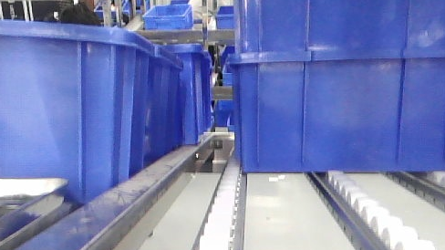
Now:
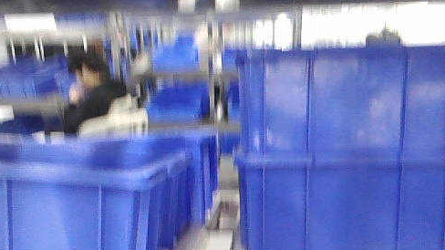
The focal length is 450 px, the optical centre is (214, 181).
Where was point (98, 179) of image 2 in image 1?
[77, 33]
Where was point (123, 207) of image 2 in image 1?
[105, 68]
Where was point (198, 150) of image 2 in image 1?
[189, 61]
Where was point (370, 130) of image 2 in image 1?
[373, 21]
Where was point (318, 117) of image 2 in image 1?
[317, 8]
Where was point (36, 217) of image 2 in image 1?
[9, 81]
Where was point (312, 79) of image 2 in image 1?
out of view
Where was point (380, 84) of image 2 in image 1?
out of view
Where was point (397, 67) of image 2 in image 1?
out of view
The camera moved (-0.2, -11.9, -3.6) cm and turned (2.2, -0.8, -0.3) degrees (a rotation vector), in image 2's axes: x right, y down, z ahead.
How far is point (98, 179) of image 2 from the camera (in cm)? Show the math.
Same point in image 1: (77, 33)
Lens distortion: small
Without the rotation = (77, 33) rotated by (-2.2, 0.8, 0.3) degrees = (86, 52)
Disparity in y = 52 - 179 = -127 px
Pixels from centre = 52 - 181 = -129 px
Depth = (focal length · move down - pixels from centre · move ahead) / disparity = (450 · (-11.9) - (-129) · (-3.6)) / (-127) = (-5355 - 464.4) / (-127) = -5819.4 / (-127) = 45.8 cm
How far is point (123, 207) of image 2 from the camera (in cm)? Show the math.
Same point in image 1: (105, 68)
Lens distortion: small
Without the rotation = (105, 68) rotated by (-2.2, 0.8, 0.3) degrees = (113, 86)
Disparity in y = 86 - 207 = -121 px
Pixels from centre = 86 - 181 = -95 px
Depth = (focal length · move down - pixels from centre · move ahead) / disparity = (450 · (-11.9) - (-95) · (-3.6)) / (-121) = (-5355 - 342) / (-121) = -5697 / (-121) = 47.1 cm
